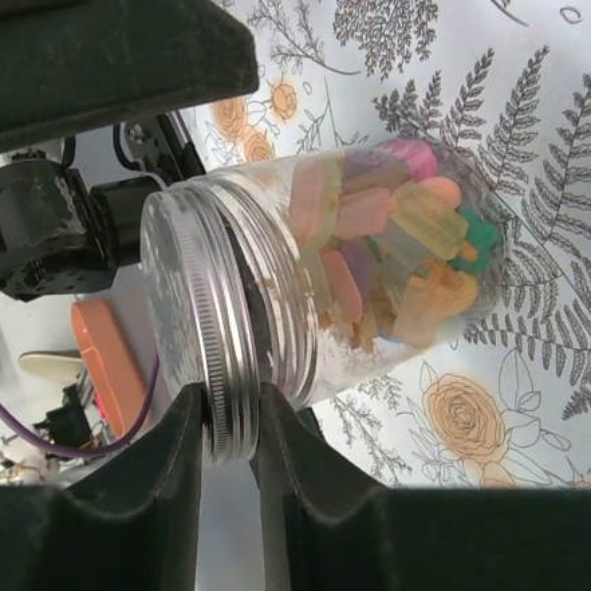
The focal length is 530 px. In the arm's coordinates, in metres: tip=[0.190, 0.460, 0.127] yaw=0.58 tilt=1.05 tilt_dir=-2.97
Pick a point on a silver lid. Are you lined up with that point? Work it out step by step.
Silver lid: at (199, 307)
Going straight down, the gripper lands at: (305, 368)
Offset right in the picture ≈ -0.008 m
Offset up in the picture ≈ 0.027 m
Picture right, in the arm's axes = (cos(yaw), sin(yaw)) = (cos(0.58), sin(0.58)) = (0.836, 0.548)
Picture up, in the arm's axes = (-sin(yaw), cos(yaw)) = (-0.548, 0.836)
Move = offset right × picture right + offset up × picture up = -0.008 × (0.836, 0.548) + 0.027 × (-0.548, 0.836) = (-0.021, 0.018) m
Target = tip + move = (0.190, 0.460) + (-0.021, 0.018) = (0.169, 0.478) m
Distance to move = √((-0.021)² + 0.018²) = 0.028 m
Lined up (within 0.02 m)? 0.028 ≥ 0.02, so no
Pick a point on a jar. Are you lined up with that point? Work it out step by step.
Jar: at (306, 274)
Going straight down, the gripper lands at: (305, 368)
Offset right in the picture ≈ -0.003 m
Offset up in the picture ≈ 0.030 m
Picture right, in the arm's axes = (cos(yaw), sin(yaw)) = (cos(0.58), sin(0.58)) = (0.836, 0.548)
Picture up, in the arm's axes = (-sin(yaw), cos(yaw)) = (-0.548, 0.836)
Move = offset right × picture right + offset up × picture up = -0.003 × (0.836, 0.548) + 0.030 × (-0.548, 0.836) = (-0.019, 0.023) m
Target = tip + move = (0.190, 0.460) + (-0.019, 0.023) = (0.171, 0.483) m
Distance to move = √((-0.019)² + 0.023²) = 0.030 m
Lined up (within 0.02 m)? 0.030 ≥ 0.02, so no
